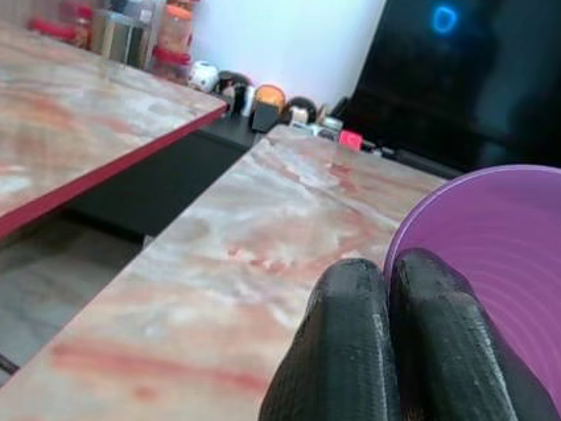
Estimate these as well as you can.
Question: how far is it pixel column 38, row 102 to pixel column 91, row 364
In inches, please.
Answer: I get 19.5in.

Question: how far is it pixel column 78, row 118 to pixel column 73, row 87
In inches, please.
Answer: I get 5.9in.

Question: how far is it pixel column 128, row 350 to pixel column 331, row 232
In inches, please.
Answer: I get 11.9in.

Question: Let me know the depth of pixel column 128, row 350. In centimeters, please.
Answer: 31.6cm or so.

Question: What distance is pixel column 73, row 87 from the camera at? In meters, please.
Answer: That's 0.815m.

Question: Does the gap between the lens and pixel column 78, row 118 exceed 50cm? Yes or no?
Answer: Yes.

